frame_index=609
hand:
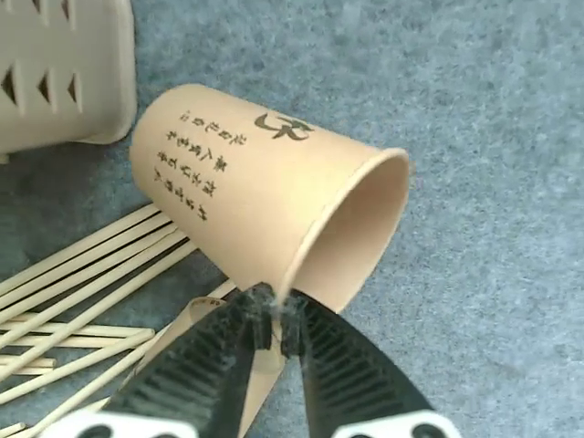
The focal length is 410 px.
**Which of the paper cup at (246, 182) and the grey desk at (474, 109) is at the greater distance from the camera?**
The grey desk is farther.

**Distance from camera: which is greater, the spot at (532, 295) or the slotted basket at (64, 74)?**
That would be the spot at (532, 295).

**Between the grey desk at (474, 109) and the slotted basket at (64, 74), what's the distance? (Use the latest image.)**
My estimate is 6.5 inches.

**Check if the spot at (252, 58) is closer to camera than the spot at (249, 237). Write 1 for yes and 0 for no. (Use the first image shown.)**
0

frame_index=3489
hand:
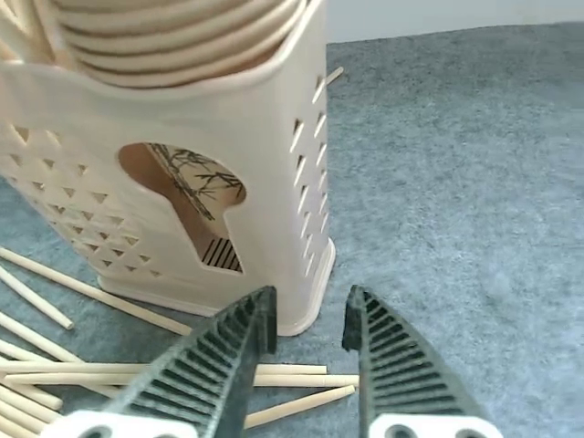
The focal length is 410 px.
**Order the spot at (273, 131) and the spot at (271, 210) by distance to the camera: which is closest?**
I'd say the spot at (273, 131).

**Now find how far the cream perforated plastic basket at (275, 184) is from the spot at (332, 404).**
Best guess: 4.8 inches.

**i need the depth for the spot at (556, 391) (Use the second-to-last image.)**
Roughly 8.8 inches from the viewpoint.

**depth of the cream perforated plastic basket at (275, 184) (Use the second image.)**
Roughly 5.6 inches.

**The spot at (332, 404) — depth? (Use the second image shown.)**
It's about 8.0 inches away.

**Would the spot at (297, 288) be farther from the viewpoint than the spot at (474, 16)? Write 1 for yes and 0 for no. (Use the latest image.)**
0

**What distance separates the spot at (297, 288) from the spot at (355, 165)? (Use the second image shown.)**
Roughly 5.5 inches in a straight line.

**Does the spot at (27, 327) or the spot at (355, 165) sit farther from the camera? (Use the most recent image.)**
The spot at (355, 165) is further.

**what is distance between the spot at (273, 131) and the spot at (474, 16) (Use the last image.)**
Roughly 15.2 inches in a straight line.

